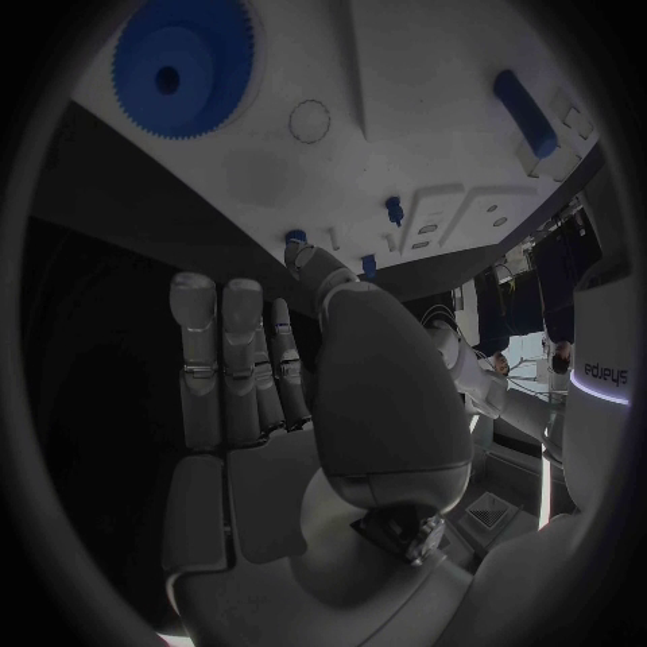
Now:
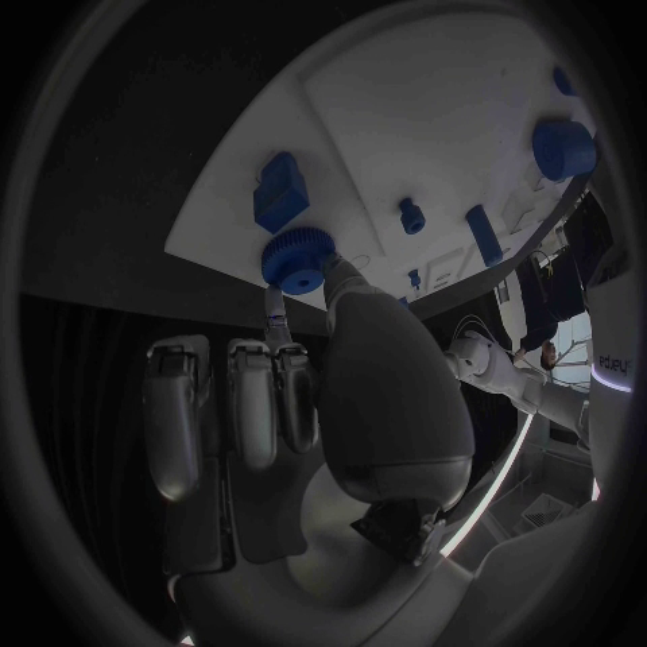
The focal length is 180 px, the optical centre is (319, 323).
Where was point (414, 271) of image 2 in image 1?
[394, 199]
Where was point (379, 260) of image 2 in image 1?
[347, 135]
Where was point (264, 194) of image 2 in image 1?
moved
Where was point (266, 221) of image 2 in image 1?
moved
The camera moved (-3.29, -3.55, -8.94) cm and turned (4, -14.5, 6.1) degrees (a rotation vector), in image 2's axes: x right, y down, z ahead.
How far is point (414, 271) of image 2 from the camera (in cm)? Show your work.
Same point in image 1: (394, 199)
Lens distortion: too large to triangulate
Depth ≈ 21.6 cm
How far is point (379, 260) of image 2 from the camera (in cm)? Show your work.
Same point in image 1: (347, 135)
Lens distortion: too large to triangulate
Depth ≈ 17.6 cm
